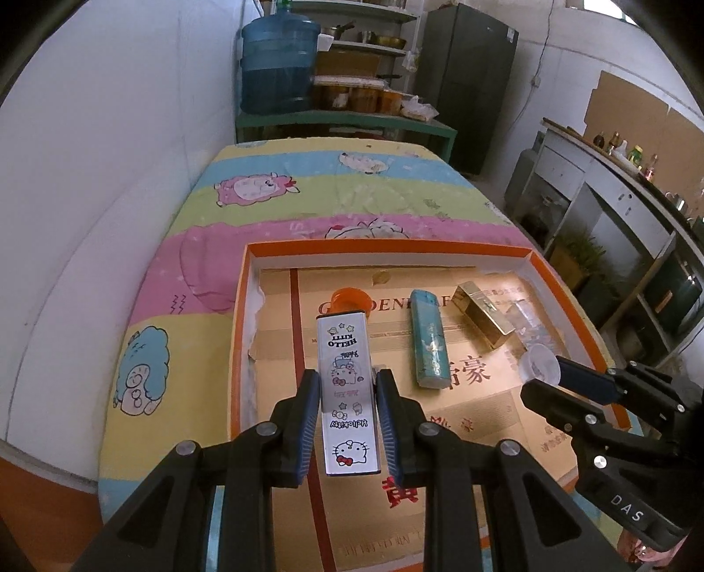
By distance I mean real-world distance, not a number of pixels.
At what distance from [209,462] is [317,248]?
178 millimetres

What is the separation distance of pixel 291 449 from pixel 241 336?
0.104 metres

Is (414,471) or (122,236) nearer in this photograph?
(414,471)

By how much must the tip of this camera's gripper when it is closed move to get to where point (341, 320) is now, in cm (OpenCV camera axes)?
(-0.3, -2.8, 0.1)

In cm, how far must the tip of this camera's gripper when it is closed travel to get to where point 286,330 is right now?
7.4

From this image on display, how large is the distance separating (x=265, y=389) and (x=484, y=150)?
2.392m

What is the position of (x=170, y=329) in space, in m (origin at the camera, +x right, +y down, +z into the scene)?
(-0.138, 0.017, 0.176)

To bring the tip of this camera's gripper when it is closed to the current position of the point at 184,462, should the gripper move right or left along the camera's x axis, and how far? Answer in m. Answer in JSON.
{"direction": "left", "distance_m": 0.047}

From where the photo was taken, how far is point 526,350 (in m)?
0.197

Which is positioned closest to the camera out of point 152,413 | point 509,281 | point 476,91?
point 152,413

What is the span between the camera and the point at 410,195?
0.358 m

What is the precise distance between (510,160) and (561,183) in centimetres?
95.5

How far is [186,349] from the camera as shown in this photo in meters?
0.168

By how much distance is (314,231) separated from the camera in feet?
0.886

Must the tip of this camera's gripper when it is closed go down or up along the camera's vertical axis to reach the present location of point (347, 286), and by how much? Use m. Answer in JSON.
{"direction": "up", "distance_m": 0.051}

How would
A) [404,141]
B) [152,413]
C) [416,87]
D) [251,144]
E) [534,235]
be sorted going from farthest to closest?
[404,141]
[416,87]
[534,235]
[251,144]
[152,413]

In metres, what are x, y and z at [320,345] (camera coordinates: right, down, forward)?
(-0.014, 0.018, 0.128)

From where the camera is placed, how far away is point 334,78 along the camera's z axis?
69.4 cm

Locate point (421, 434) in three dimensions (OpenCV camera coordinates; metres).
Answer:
(0.023, 0.040, 0.076)

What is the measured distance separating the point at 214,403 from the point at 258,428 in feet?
0.302

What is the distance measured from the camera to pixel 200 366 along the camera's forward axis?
0.162m

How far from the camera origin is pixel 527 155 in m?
1.191

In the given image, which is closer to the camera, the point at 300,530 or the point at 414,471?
the point at 414,471

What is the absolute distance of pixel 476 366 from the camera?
0.182 m

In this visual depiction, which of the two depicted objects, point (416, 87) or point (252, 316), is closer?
point (252, 316)

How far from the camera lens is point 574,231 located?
3.113 ft

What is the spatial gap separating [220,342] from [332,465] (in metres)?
0.121
